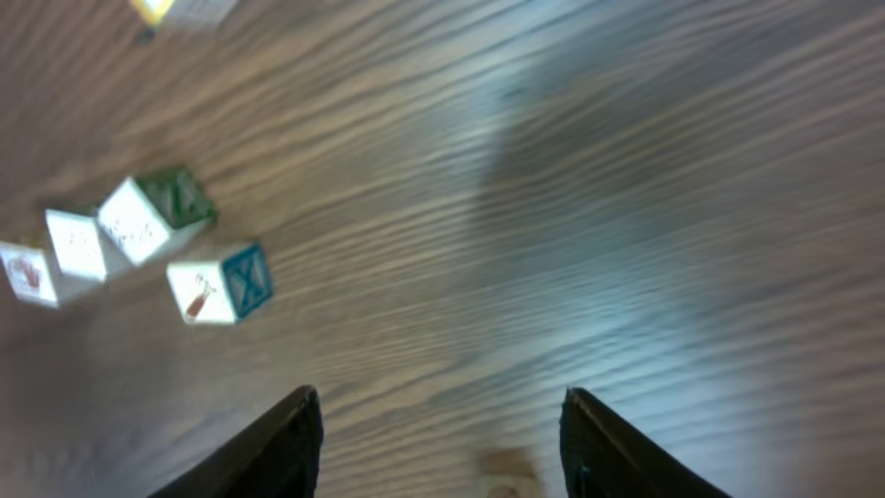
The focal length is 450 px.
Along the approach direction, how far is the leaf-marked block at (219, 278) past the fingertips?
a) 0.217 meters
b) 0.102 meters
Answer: b) 0.102 meters
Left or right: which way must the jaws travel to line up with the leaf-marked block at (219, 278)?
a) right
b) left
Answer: b) left
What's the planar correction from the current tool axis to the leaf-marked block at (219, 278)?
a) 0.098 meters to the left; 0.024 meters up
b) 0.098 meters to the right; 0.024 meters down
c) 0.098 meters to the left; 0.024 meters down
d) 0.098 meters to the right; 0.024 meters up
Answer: c) 0.098 meters to the left; 0.024 meters down
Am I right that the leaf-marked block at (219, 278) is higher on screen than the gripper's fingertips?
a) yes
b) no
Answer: a) yes
